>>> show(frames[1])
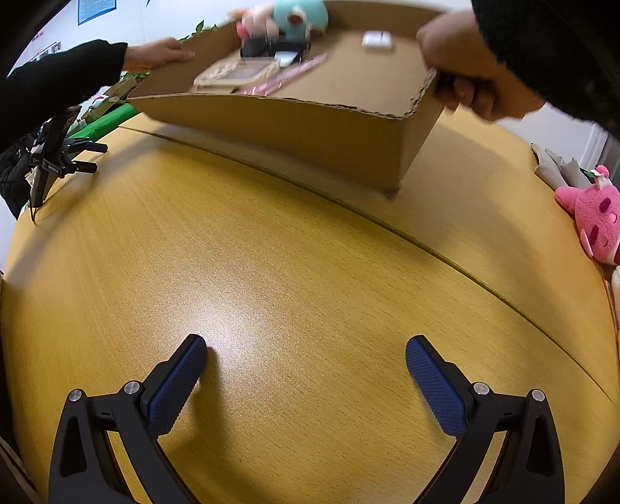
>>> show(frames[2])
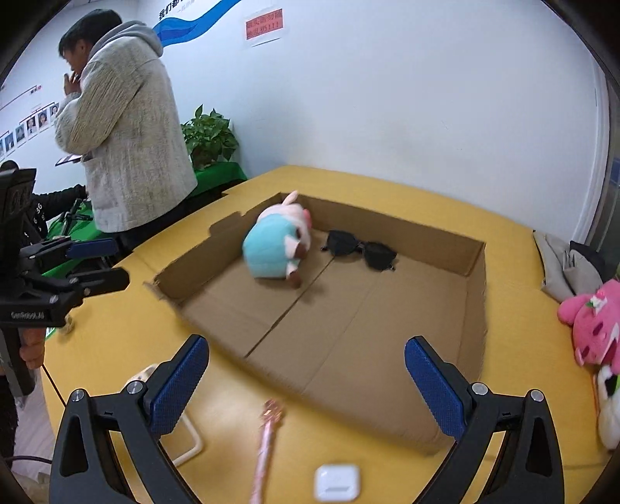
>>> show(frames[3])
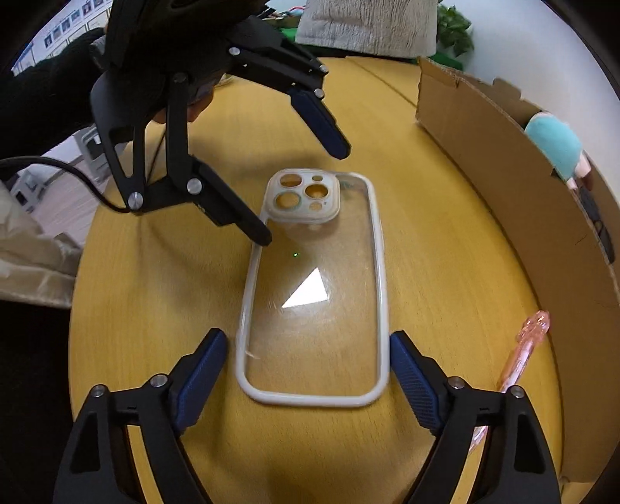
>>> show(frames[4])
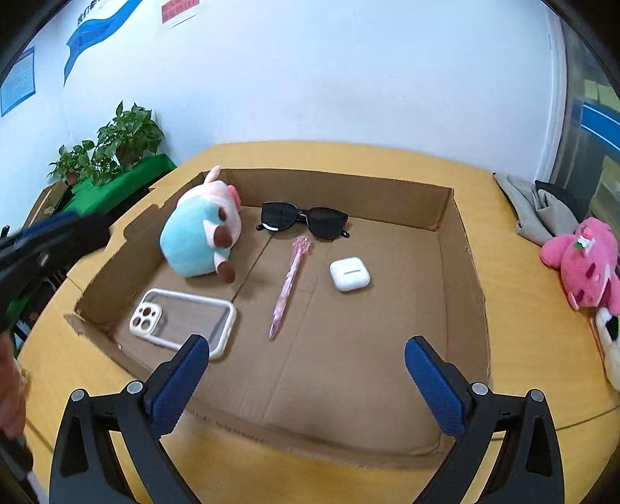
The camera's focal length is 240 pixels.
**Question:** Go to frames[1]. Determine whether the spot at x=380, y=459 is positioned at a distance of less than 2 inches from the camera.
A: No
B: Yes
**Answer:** A

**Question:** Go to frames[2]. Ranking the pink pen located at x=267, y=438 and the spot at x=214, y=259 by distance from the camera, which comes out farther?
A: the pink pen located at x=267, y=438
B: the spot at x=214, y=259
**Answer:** B

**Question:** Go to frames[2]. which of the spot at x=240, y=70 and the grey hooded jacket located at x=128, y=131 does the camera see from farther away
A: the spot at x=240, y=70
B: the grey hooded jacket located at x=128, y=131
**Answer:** A

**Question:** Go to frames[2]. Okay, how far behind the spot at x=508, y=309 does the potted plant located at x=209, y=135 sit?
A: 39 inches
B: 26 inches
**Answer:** B

